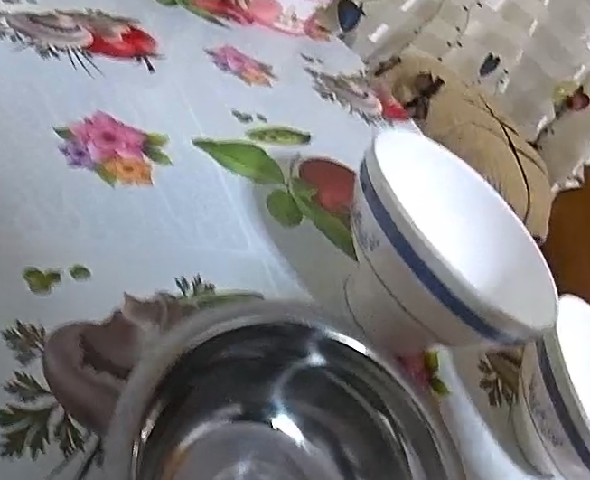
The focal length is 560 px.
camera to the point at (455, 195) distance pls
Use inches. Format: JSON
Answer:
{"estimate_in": 11.1}
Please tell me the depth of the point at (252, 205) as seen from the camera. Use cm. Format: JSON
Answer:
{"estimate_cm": 28.1}
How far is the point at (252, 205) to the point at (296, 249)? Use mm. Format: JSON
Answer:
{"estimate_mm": 31}
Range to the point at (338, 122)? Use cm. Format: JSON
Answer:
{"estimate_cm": 40.7}
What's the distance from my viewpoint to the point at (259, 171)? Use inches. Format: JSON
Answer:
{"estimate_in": 12.0}
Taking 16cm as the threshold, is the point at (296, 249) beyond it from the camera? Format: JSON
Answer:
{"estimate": true}
